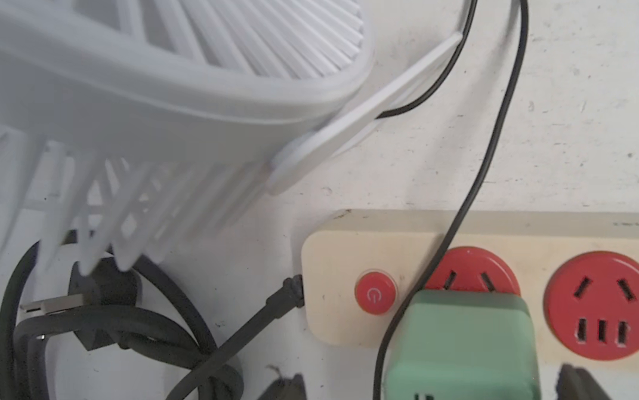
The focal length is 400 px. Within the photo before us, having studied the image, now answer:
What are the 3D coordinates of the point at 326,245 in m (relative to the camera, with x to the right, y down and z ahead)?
(0.004, 0.015, 0.150)

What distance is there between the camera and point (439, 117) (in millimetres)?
156

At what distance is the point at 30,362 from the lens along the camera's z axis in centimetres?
26.3

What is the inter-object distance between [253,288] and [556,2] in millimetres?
181

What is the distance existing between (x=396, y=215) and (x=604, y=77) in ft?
0.303

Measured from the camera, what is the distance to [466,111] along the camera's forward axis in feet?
0.499

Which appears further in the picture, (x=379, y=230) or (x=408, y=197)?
(x=408, y=197)

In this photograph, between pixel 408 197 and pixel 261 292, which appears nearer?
pixel 408 197

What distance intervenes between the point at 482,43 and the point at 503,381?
11.0 centimetres

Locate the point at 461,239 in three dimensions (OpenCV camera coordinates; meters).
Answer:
(0.049, 0.012, 0.132)

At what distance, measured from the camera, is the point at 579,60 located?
13.3 cm

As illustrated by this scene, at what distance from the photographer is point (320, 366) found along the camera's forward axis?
0.694 ft

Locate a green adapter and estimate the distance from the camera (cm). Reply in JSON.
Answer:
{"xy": [462, 360], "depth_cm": 10.3}

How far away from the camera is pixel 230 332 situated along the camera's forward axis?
0.744 ft

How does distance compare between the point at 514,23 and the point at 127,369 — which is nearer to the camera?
the point at 514,23

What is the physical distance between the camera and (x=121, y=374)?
267 millimetres

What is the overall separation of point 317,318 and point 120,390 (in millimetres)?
171

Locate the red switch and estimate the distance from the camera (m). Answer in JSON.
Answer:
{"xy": [376, 292], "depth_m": 0.148}

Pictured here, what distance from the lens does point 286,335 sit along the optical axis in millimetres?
214
